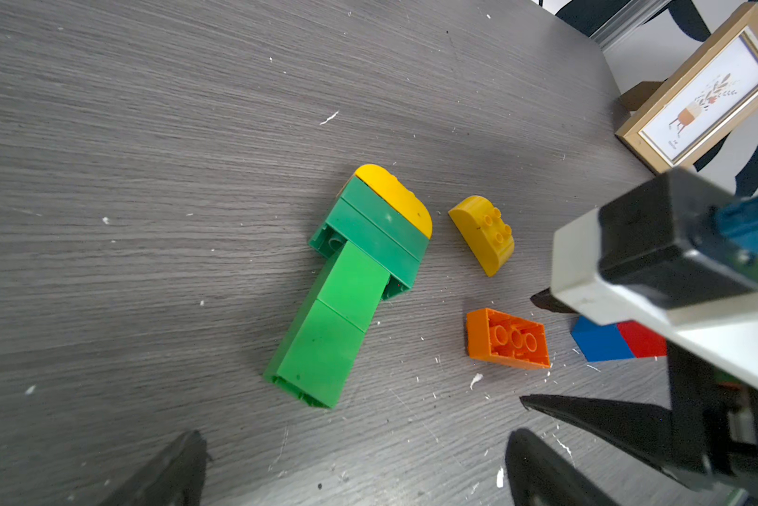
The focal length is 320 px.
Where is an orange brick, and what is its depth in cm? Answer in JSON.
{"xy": [506, 339], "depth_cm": 22.8}
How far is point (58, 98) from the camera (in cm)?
15.9
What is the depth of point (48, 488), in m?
0.118
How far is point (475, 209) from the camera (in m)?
0.255
